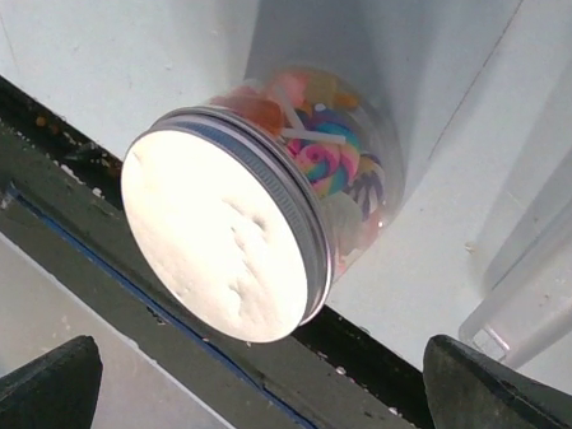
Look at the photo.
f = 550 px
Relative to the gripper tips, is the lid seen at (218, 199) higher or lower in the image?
Higher.
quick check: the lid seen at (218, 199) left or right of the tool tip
Left.
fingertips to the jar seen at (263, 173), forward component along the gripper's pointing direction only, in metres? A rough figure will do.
0.04 metres.
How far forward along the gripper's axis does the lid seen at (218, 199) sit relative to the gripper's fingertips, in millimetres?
45 millimetres.
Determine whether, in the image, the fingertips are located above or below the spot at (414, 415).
Above.
